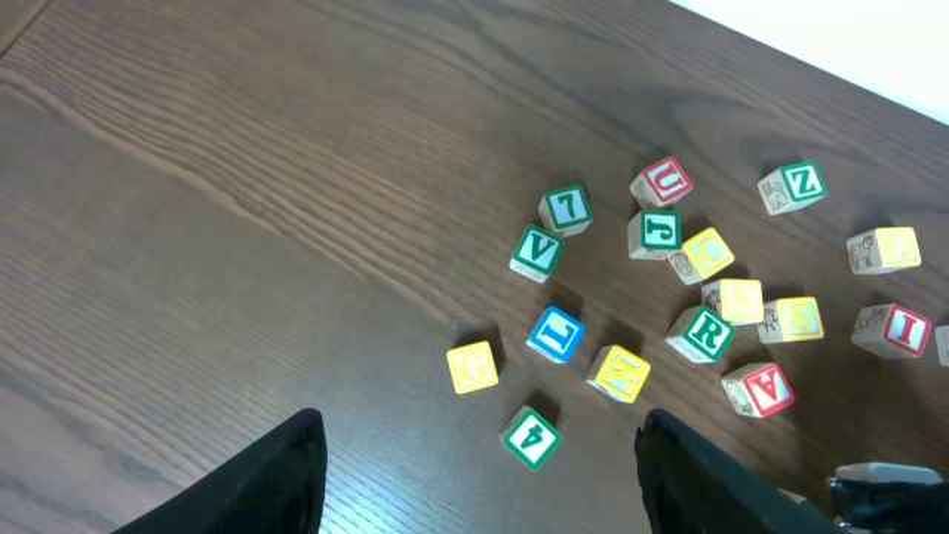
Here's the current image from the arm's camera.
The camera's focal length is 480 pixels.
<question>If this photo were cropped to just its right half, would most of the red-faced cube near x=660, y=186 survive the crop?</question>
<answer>yes</answer>
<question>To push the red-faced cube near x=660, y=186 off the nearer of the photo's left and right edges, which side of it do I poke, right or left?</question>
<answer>left</answer>
